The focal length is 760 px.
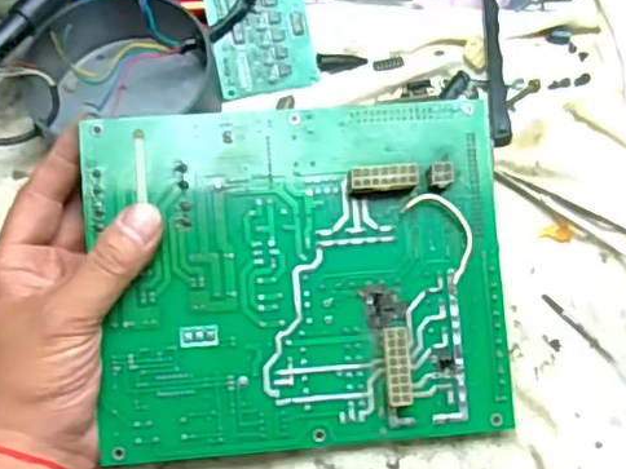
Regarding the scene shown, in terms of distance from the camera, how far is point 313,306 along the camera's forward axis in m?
0.350

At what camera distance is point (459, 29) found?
46.8 centimetres

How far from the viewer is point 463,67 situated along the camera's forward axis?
0.461 m

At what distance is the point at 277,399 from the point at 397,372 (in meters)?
0.057

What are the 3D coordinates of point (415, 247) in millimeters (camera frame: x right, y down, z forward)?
(48, 6, 357)

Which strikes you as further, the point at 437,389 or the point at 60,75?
the point at 60,75

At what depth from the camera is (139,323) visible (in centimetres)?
34.2

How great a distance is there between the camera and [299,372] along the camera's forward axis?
0.345 m

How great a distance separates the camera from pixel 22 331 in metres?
0.318

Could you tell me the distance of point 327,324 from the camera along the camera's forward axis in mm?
349

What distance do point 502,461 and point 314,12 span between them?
29.6 cm

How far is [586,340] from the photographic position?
37.1 centimetres

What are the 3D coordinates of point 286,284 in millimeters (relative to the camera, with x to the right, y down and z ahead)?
(-12, 24, 350)

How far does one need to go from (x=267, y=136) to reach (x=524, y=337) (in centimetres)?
15.9

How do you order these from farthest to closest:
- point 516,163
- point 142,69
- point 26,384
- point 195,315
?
point 142,69 > point 516,163 > point 195,315 > point 26,384

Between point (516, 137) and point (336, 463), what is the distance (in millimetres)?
207

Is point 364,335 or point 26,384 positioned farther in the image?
point 364,335

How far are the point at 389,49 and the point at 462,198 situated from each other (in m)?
0.149

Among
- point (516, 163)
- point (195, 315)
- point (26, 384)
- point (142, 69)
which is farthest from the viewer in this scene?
point (142, 69)

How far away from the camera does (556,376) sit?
0.365 metres

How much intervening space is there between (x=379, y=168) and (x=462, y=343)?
0.090m

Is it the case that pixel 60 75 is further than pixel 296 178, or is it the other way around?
pixel 60 75

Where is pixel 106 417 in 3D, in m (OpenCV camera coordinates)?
(-0.094, 0.083, 0.337)
